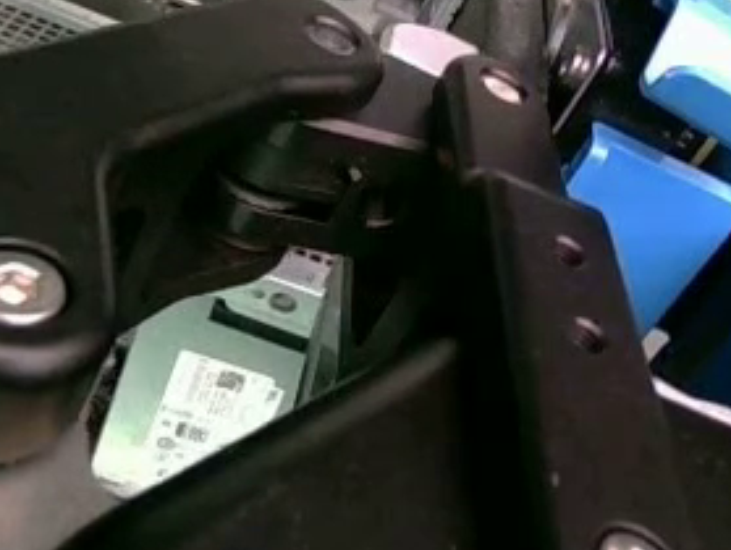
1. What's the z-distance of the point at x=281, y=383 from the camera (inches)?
Close to 16.4 in.
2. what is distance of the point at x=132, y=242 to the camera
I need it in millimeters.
I'd estimate 94 mm.
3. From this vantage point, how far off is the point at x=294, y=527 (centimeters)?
Maybe 6.7 cm.
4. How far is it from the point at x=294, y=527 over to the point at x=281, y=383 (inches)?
13.9 in or so.
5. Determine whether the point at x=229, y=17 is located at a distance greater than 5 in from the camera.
No
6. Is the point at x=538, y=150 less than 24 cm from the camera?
Yes
